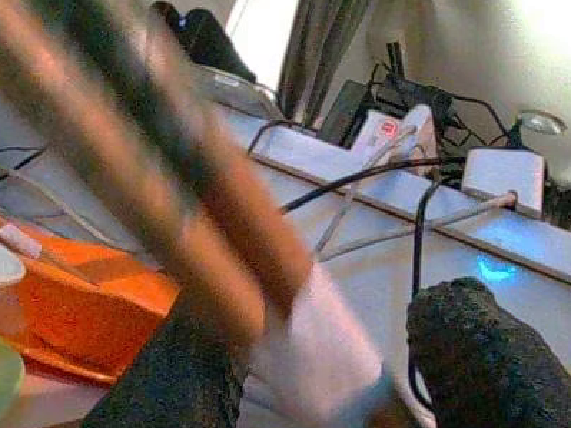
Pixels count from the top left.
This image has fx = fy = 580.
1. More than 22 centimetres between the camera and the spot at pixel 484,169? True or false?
True.
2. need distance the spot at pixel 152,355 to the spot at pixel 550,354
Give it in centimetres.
5.3 centimetres.
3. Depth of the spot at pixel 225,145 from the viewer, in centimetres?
6.2 centimetres.
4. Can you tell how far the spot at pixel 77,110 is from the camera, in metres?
0.052 metres.
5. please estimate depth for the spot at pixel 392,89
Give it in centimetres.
63.6 centimetres.
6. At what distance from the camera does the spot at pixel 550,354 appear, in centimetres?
7.6 centimetres.
